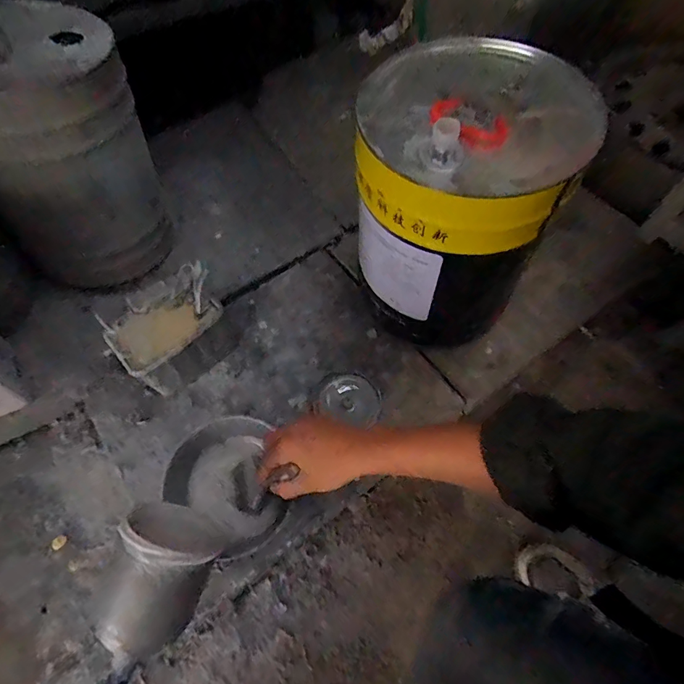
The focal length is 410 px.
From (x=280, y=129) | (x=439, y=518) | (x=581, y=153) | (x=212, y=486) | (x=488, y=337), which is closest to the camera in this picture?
(x=581, y=153)

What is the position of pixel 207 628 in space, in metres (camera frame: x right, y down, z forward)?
(-0.186, 0.396, 0.573)

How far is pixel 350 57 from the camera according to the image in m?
1.010

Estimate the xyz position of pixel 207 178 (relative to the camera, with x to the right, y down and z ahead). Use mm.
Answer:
(-277, -337, 852)

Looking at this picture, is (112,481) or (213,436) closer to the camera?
(213,436)

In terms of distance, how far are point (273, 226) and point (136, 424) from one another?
1.404 feet

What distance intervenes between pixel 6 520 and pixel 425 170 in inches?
30.83

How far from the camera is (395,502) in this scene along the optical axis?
2.096ft

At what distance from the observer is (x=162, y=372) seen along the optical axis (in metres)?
0.607

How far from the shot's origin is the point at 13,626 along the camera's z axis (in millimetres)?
573

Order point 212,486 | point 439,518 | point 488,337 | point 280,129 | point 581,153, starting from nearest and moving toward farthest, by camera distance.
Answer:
point 581,153 < point 212,486 < point 439,518 < point 488,337 < point 280,129

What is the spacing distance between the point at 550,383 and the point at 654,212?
11.22 inches

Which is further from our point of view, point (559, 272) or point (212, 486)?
point (559, 272)

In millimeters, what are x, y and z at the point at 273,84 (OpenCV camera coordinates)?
(-154, -583, 938)

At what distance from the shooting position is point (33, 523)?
0.638 m

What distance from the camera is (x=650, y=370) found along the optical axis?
69.9 centimetres

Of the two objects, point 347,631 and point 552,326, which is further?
point 552,326

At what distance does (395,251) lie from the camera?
20.48 inches

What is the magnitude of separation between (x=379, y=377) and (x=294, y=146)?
0.522 m

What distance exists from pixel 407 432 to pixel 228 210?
606 millimetres

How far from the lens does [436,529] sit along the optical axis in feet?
2.051

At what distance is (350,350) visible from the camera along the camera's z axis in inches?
26.77

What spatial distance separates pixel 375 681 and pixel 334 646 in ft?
0.219
